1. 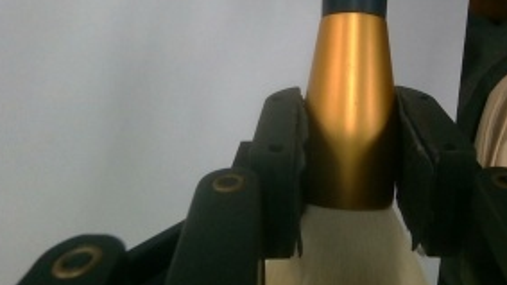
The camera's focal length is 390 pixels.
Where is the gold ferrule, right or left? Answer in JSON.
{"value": "right"}
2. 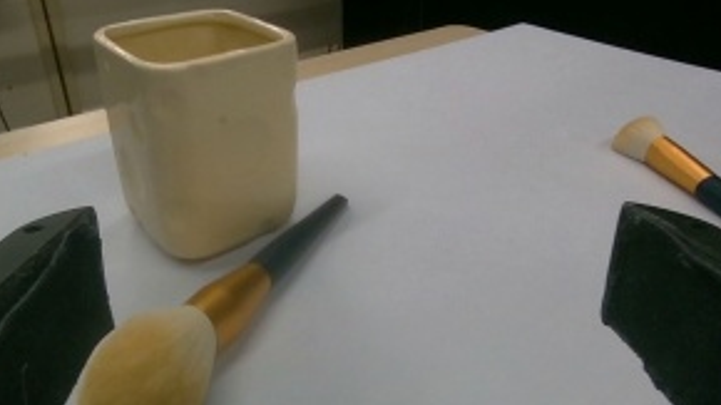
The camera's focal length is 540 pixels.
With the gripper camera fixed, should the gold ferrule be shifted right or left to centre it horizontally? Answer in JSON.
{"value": "right"}
